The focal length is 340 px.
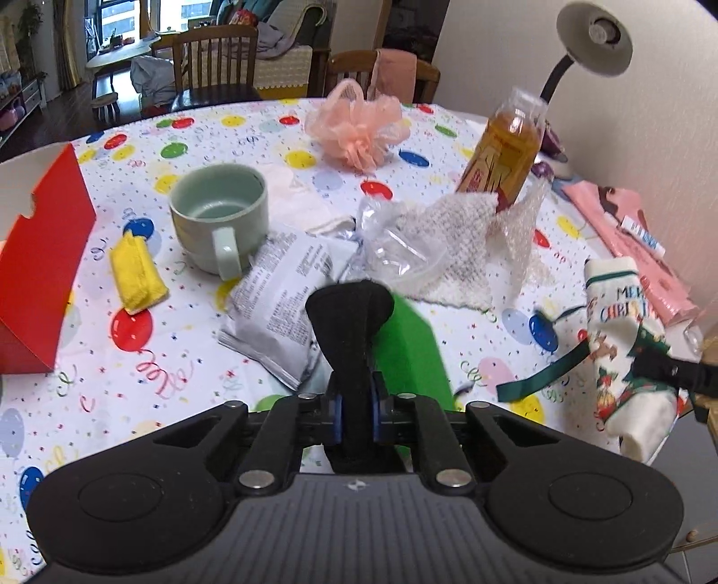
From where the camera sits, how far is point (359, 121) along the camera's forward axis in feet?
1.278

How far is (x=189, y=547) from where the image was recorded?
38 millimetres

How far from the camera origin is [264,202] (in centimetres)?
25.8

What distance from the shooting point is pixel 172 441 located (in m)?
0.073

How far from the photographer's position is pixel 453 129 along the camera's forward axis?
0.609m

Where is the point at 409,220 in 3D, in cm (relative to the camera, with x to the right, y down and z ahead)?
(5.8, -8.5, 35.1)

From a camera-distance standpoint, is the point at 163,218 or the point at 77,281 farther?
the point at 163,218

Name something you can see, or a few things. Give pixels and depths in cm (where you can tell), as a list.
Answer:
- balloon-print tablecloth (135, 387): 21.2 cm
- black soft pouch (348, 324)
- yellow cloth (135, 272): 25.1 cm
- green sponge (415, 351)
- red box (41, 265)
- white knitted cloth (458, 238): 33.1 cm

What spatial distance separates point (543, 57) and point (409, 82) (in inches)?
19.27

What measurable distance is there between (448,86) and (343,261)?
107.6 cm

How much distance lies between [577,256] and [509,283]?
179mm

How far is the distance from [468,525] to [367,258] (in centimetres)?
27.2

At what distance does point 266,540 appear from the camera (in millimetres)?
43

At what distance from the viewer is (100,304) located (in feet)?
0.807

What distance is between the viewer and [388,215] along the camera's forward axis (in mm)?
347

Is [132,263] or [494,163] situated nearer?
[132,263]

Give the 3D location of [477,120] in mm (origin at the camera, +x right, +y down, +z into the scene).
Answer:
(294, -434, 691)

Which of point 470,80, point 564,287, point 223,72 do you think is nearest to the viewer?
point 564,287
